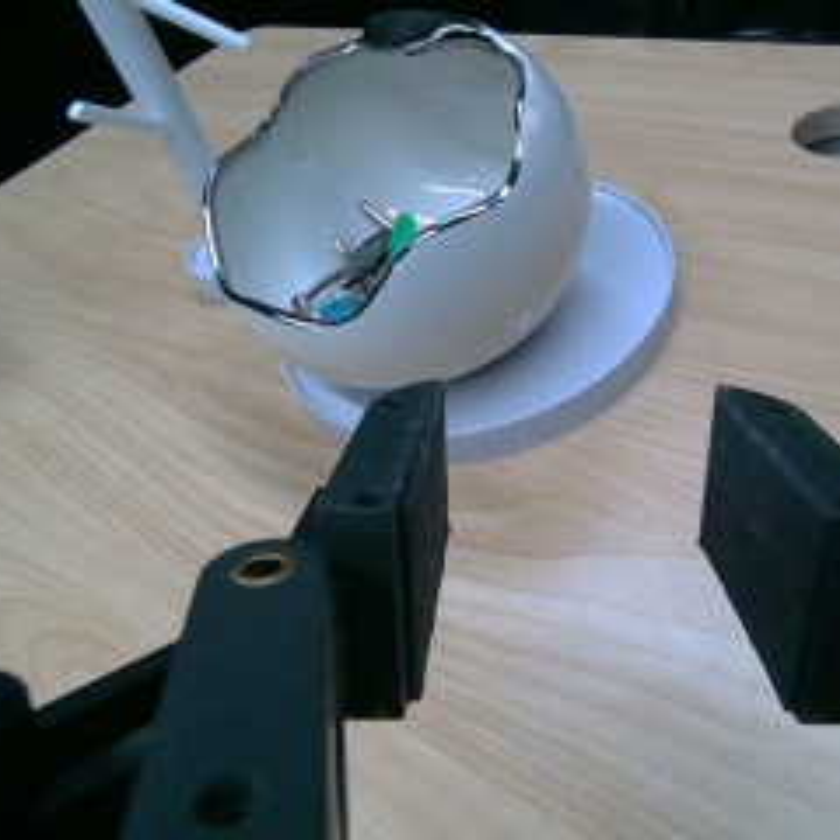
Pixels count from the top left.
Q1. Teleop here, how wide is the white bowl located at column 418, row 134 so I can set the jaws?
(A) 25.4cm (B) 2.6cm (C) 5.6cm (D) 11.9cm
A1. (D)

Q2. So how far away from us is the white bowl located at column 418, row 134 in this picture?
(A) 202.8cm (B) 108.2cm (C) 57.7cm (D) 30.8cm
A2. (D)

